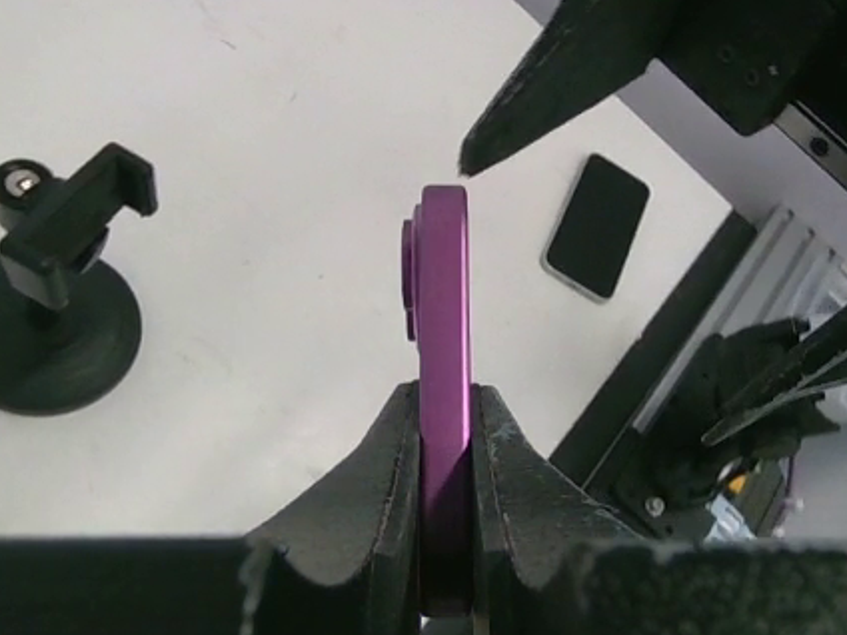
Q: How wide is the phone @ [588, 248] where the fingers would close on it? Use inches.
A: 2.7 inches
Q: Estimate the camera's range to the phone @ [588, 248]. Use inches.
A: 27.1 inches
